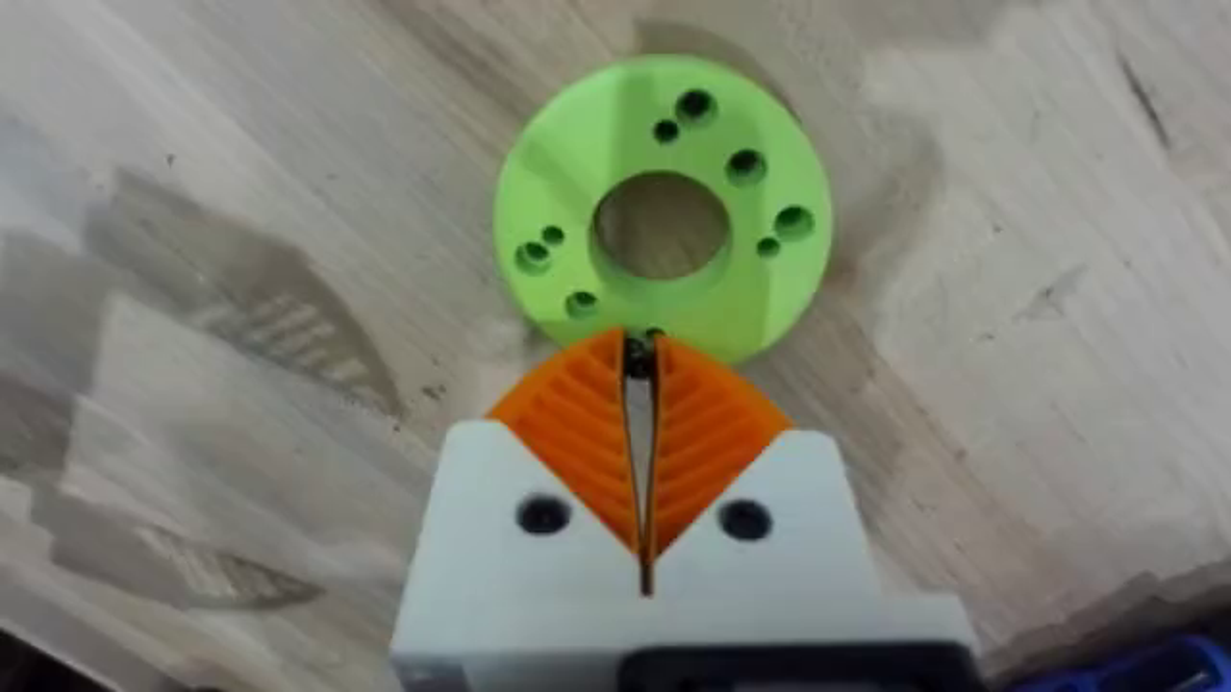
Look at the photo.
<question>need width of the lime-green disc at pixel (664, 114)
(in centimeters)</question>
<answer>About 9 cm, judging by the image.</answer>
